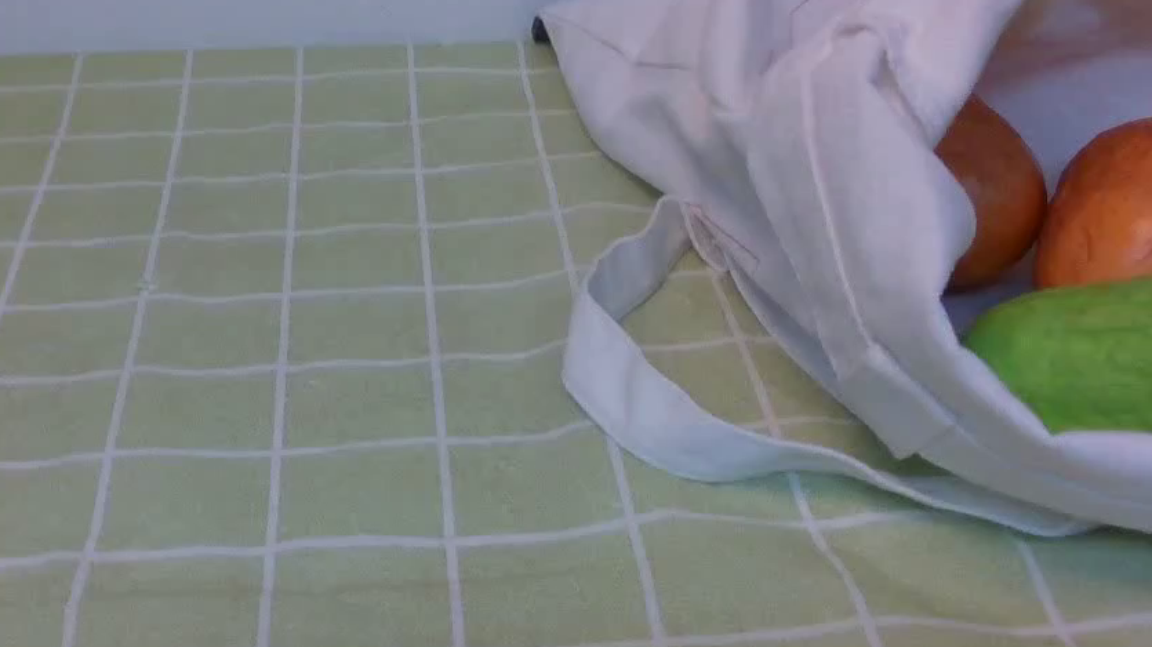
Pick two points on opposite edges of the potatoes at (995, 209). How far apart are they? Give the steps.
Physical size ≈ 5.1 cm
Opposite edges: (984, 102), (1002, 277)
Size in pixels = √((1002 - 984)² + (277 - 102)²) = 176 px
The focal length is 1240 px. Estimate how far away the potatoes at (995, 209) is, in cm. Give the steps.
Depth = focal length · physical size / size in pixels = 1240 · 5.1 / 176 = 35.9 cm
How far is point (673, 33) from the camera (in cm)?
42.4
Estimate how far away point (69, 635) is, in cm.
30.0
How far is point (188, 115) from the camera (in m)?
0.494
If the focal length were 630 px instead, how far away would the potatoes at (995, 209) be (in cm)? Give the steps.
Depth = focal length · physical size / size in pixels = 630 · 5.1 / 176 = 18.3 cm
